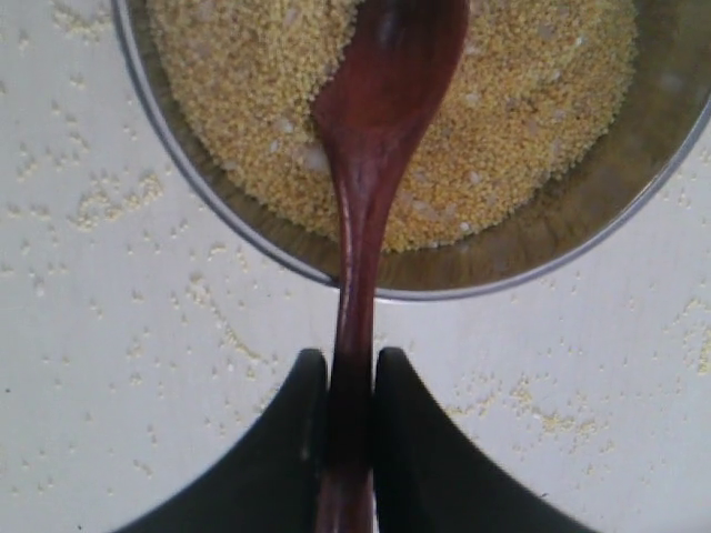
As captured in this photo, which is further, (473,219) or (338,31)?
(473,219)

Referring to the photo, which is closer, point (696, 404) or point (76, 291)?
point (76, 291)

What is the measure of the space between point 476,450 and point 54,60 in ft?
0.485

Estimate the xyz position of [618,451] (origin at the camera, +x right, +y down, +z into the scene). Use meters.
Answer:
(0.128, 0.101, 0.267)

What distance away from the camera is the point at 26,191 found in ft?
0.536

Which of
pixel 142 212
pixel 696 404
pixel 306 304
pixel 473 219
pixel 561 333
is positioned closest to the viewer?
pixel 473 219

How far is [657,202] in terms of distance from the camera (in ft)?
0.725

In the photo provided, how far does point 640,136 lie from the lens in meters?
0.144

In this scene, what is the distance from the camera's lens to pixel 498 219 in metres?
0.154

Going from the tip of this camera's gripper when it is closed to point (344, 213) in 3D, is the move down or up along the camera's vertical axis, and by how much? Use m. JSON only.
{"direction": "up", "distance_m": 0.038}

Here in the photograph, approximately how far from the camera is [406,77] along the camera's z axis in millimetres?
110

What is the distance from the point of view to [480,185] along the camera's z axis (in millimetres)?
149

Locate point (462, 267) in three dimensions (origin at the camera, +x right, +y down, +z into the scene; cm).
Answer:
(2.8, 0.6, 14.2)

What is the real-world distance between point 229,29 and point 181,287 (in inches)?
3.80

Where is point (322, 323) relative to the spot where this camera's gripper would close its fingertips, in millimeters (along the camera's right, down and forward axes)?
(-11, -2, 83)

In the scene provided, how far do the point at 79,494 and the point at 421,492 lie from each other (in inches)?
7.25

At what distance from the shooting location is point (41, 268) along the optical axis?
6.78 inches

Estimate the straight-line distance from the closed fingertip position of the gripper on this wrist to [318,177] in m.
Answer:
0.051

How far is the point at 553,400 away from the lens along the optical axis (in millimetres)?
245

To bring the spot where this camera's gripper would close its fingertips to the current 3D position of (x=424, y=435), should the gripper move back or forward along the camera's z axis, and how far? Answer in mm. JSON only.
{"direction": "back", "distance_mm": 35}

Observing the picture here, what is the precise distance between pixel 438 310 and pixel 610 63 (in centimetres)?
10.6

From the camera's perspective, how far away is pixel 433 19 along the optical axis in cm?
11.1

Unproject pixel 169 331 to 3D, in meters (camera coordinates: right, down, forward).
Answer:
(-0.063, 0.031, 0.190)

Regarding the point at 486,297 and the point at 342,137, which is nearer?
the point at 342,137

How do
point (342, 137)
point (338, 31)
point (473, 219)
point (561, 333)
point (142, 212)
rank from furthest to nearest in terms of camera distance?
point (561, 333) → point (142, 212) → point (473, 219) → point (338, 31) → point (342, 137)

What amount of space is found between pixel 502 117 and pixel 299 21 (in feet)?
0.193
